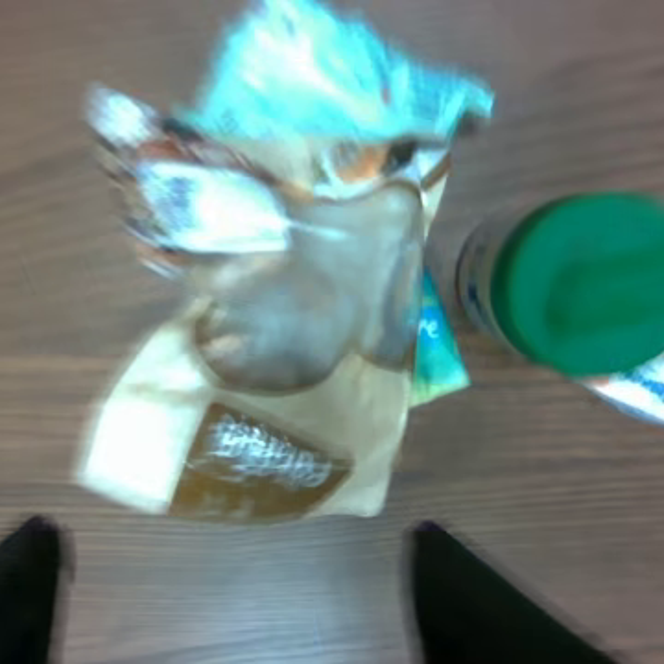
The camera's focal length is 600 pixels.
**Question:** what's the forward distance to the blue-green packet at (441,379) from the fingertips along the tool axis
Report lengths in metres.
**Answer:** 0.155 m

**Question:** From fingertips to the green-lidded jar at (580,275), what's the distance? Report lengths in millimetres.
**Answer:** 157 mm

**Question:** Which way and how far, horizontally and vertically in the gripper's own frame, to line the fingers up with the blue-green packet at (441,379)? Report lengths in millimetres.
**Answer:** 82 mm right, 56 mm down

